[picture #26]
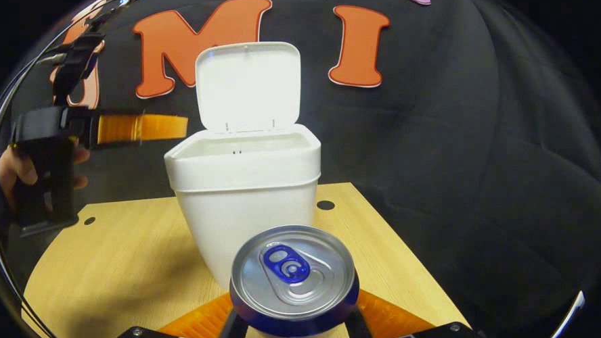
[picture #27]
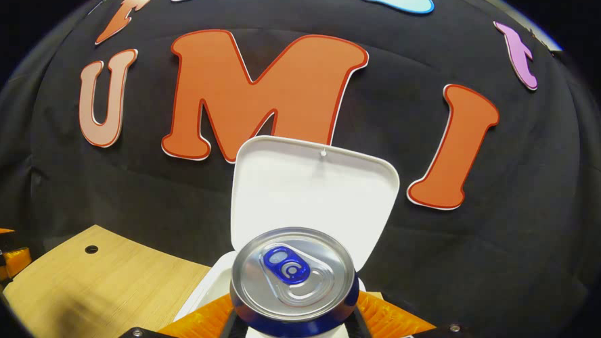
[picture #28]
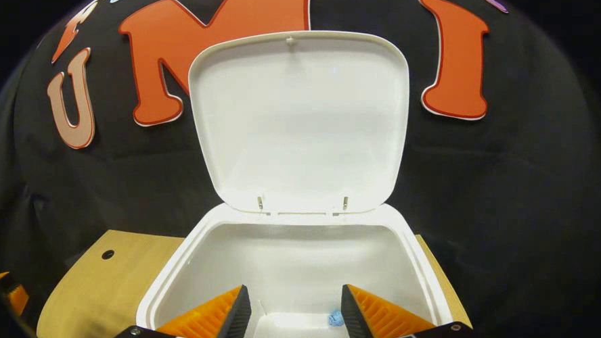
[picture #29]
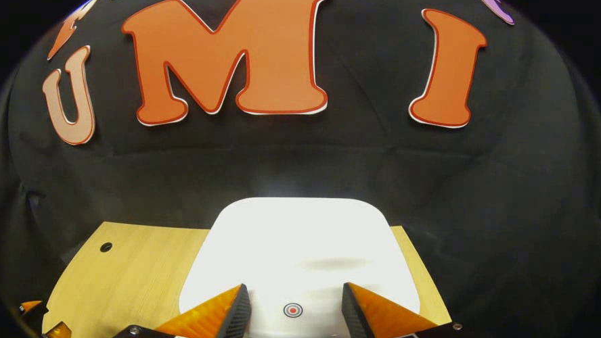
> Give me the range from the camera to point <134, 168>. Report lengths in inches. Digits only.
17.1
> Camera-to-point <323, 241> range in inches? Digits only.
9.0
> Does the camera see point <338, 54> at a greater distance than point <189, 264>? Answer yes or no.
no
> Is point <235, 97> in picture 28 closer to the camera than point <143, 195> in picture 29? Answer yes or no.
yes
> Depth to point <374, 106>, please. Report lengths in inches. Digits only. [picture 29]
14.4
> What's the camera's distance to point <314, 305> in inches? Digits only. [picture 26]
3.0
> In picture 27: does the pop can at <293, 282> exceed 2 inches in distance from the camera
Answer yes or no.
yes
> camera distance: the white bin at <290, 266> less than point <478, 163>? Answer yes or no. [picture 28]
yes
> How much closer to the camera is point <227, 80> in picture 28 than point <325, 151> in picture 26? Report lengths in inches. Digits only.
20.9
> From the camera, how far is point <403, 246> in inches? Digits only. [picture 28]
6.7
